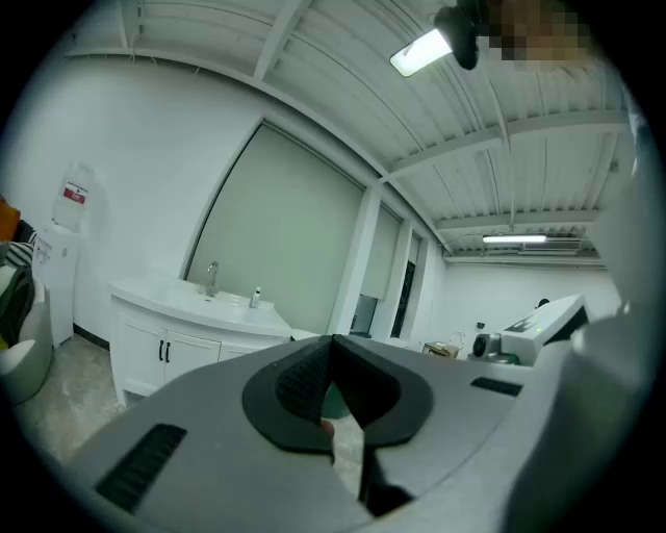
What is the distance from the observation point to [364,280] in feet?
6.875

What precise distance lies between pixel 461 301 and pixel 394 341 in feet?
6.842

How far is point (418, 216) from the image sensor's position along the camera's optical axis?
103.58 inches

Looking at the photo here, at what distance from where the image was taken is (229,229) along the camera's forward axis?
116.1 cm

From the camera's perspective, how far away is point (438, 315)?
3.256 meters

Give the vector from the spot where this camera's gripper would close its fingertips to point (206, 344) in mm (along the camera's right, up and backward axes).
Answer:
(-628, -349, -500)

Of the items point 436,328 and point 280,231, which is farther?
point 436,328

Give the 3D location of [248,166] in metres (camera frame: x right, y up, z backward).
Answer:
(-0.759, 0.894, -1.205)

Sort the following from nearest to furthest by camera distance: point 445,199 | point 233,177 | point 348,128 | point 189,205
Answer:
1. point 189,205
2. point 233,177
3. point 348,128
4. point 445,199

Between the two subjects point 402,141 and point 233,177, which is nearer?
point 233,177

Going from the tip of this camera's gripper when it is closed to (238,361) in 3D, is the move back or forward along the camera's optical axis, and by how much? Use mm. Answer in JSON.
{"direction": "back", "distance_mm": 43}

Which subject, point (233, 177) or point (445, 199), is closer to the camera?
point (233, 177)

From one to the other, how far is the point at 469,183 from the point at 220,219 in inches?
116.25

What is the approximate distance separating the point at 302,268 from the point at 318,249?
0.275 m

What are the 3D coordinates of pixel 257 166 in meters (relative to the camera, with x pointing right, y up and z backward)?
(-0.688, 0.914, -1.254)

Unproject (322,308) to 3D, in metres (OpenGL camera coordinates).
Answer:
(-0.101, -0.504, -1.706)

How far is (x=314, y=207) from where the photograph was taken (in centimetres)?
162.2

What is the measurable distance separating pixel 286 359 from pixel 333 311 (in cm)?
177.6

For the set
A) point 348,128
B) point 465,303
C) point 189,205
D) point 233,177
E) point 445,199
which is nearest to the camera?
point 189,205

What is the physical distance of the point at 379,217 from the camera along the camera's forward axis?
226.1 cm

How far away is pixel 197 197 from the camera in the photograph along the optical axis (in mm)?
877

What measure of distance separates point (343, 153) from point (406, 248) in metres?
1.687

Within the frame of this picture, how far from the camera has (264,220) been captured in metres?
1.332

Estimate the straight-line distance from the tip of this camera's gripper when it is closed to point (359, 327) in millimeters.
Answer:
2381

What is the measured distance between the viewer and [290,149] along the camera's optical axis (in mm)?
1428

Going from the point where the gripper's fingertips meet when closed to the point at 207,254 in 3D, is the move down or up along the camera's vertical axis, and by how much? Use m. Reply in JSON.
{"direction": "up", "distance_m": 0.125}

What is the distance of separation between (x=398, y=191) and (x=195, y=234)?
242.9 cm
